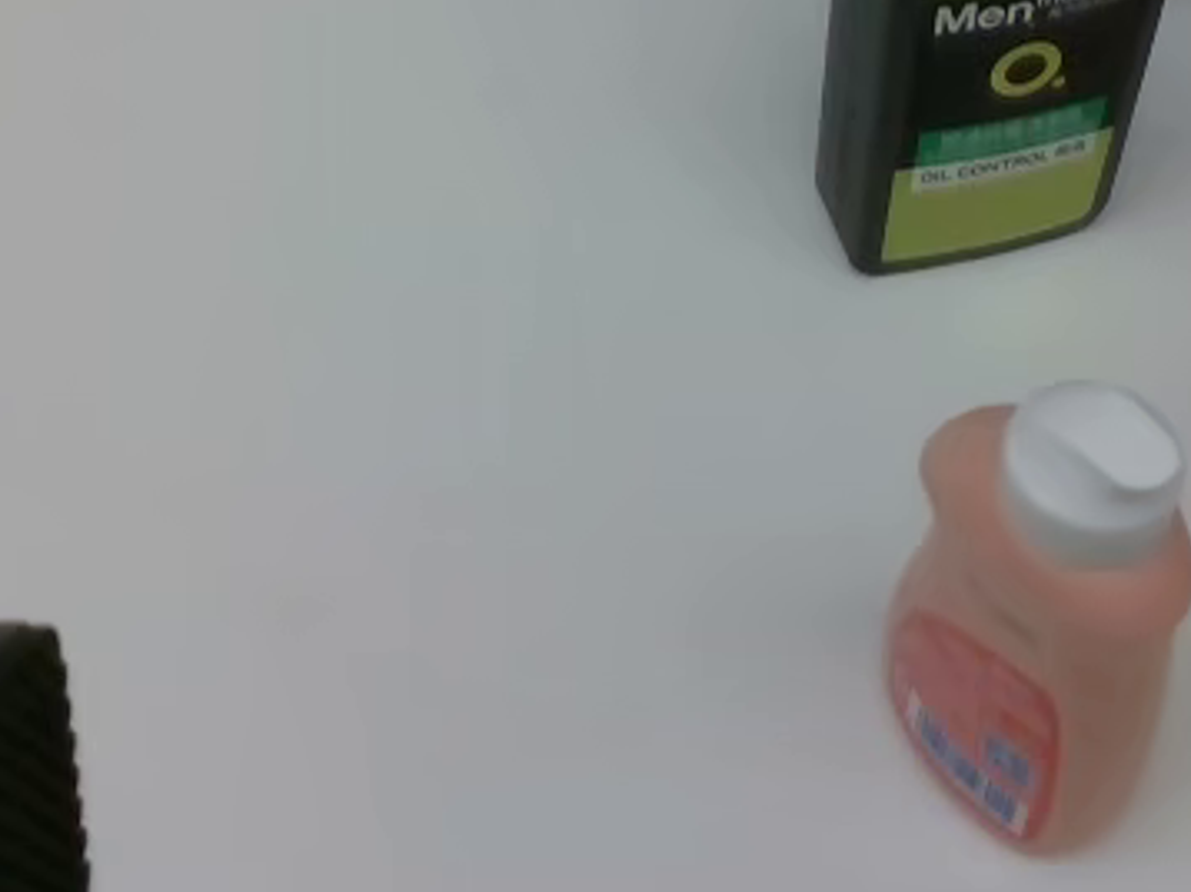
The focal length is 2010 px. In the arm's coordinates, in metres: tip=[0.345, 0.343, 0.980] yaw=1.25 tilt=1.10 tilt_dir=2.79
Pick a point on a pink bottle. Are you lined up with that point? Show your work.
Pink bottle: pixel (1046, 614)
Spot straight below the gripper: below the image
Gap right in the image ≈ 0.080 m
Gap up in the image ≈ 0.124 m
Image right, in the arm's axes = (cos(yaw), sin(yaw)) = (cos(1.25), sin(1.25)) = (0.315, 0.949)
Image up, in the arm's axes = (-sin(yaw), cos(yaw)) = (-0.949, 0.315)
Move = gap right × image right + gap up × image up = 0.080 × (0.315, 0.949) + 0.124 × (-0.949, 0.315) = (-0.092, 0.115) m
Target = tip + move = (0.345, 0.343) + (-0.092, 0.115) = (0.253, 0.458) m
Distance to move = √((-0.092)² + 0.115²) = 0.147 m
Lined up (within 0.02 m)? 0.147 ≥ 0.02, so no
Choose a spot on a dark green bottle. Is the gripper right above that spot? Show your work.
Dark green bottle: pixel (993, 61)
Spot straight below the gripper: below the image
Gap right in the image ≈ 0.088 m
Gap up in the image ≈ 0.271 m
Image right, in the arm's axes = (cos(yaw), sin(yaw)) = (cos(1.25), sin(1.25)) = (0.315, 0.949)
Image up, in the arm's axes = (-sin(yaw), cos(yaw)) = (-0.949, 0.315)
Move = gap right × image right + gap up × image up = 0.088 × (0.315, 0.949) + 0.271 × (-0.949, 0.315) = (-0.229, 0.169) m
Target = tip + move = (0.345, 0.343) + (-0.229, 0.169) = (0.116, 0.512) m
Distance to move = √((-0.229)² + 0.169²) = 0.285 m
Lined up (within 0.02 m)? 0.285 ≥ 0.02, so no
